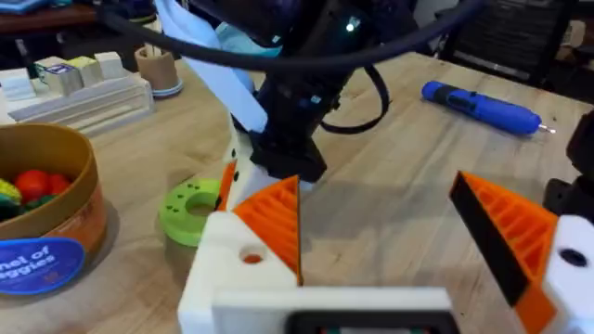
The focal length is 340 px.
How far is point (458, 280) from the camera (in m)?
0.342
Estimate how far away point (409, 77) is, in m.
0.755
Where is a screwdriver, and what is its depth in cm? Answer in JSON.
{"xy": [508, 116], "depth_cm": 57.4}
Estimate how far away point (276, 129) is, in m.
0.263
